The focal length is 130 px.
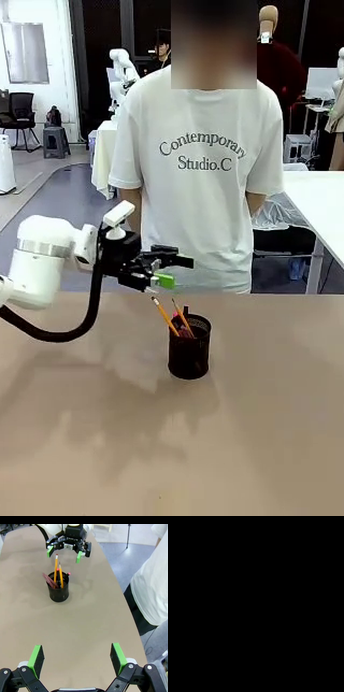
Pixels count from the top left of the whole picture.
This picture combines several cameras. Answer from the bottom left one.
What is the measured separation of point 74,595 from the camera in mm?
536

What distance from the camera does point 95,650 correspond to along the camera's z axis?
0.447 m

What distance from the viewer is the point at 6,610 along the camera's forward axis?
1.536 feet

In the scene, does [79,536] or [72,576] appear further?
[72,576]

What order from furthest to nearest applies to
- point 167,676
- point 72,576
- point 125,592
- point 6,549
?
point 167,676 > point 125,592 > point 6,549 > point 72,576

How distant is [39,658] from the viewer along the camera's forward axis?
11.3 cm

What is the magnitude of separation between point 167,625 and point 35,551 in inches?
73.99

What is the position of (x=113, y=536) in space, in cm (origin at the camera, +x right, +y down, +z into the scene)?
(63.2, -149.3, 232.3)

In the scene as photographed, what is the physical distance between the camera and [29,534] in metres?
0.703

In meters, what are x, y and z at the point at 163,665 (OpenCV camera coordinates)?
(0.980, 0.678, 1.214)

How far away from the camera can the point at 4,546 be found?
63.8 centimetres

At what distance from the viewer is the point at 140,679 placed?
0.280ft

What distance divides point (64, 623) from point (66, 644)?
0.083 metres

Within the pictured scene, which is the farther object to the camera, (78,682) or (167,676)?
(167,676)

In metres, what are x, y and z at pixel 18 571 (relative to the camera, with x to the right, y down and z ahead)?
(-0.326, -0.185, 0.560)

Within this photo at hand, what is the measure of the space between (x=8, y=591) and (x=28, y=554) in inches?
9.96

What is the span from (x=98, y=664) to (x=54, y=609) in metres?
0.271

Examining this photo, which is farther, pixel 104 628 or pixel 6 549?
pixel 6 549

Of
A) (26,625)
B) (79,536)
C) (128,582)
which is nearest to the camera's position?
(79,536)

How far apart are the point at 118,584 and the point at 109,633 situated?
246 millimetres

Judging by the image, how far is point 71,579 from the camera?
0.570 meters

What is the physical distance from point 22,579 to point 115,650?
0.560m

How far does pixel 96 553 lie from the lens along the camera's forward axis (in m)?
0.665
